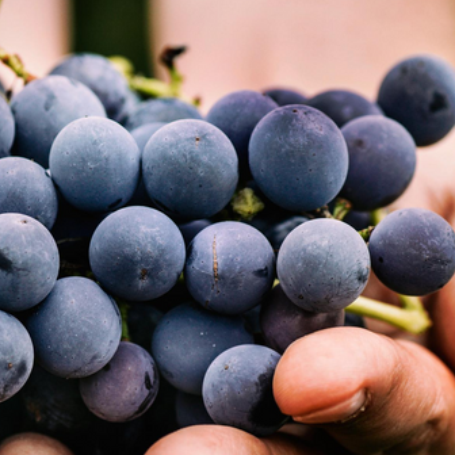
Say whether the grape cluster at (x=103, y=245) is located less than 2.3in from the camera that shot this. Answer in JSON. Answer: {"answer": false}
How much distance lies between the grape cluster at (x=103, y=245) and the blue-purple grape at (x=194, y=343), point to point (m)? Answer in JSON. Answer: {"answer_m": 0.020}
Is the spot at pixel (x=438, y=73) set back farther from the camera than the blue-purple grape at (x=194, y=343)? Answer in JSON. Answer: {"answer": true}
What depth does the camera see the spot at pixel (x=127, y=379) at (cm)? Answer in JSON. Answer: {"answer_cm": 15.0}
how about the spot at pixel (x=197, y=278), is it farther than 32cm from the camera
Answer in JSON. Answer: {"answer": false}
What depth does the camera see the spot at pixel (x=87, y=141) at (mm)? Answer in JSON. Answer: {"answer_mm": 149}
